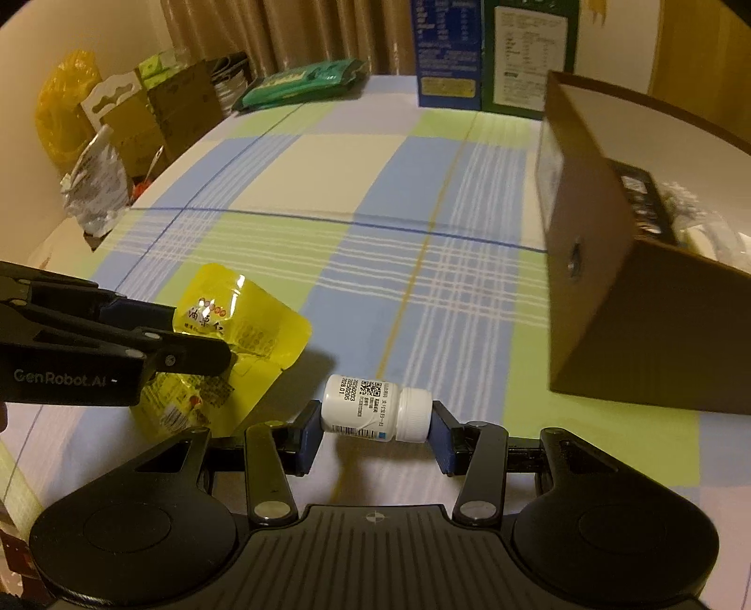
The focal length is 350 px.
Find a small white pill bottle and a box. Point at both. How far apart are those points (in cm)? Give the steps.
Small white pill bottle: pixel (375, 407), depth ≈ 13.2 cm
Box: pixel (610, 262), depth ≈ 11.2 cm
Gap across the image ≈ 10.7 cm
Depth gap = 13.2 - 11.2 = 2.0 cm
Total distance = √(gap across the image² + depth gap²) = √(10.7² + 2.0²) = 10.9 cm
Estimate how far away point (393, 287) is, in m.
0.247
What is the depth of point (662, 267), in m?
0.093
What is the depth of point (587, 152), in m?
0.139
